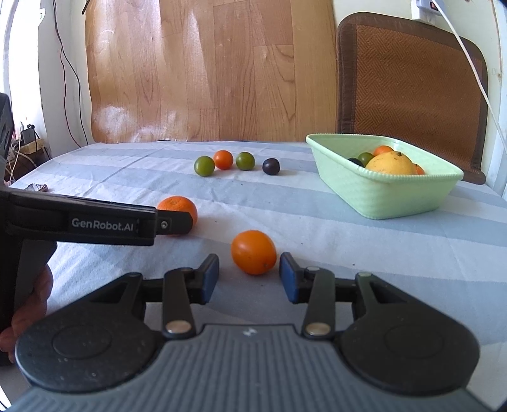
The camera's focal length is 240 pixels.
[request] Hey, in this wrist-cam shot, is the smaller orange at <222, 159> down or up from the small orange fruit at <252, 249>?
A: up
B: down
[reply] A: up
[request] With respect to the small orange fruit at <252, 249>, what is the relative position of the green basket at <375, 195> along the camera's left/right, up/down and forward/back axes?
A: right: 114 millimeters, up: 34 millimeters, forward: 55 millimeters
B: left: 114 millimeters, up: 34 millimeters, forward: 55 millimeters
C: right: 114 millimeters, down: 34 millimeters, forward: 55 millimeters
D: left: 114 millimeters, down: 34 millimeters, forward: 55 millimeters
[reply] A: right: 114 millimeters, up: 34 millimeters, forward: 55 millimeters
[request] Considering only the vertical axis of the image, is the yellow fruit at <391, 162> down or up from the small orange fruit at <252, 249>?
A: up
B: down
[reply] A: up
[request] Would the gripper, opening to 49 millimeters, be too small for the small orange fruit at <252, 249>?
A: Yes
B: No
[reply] B: No
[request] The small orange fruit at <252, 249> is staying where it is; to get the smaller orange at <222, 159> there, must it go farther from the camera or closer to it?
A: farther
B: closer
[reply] B: closer
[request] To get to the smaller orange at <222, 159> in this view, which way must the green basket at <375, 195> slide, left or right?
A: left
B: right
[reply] A: left
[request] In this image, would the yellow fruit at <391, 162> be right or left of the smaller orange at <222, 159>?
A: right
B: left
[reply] A: right
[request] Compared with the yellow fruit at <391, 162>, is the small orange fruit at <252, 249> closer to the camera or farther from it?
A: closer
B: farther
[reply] A: closer
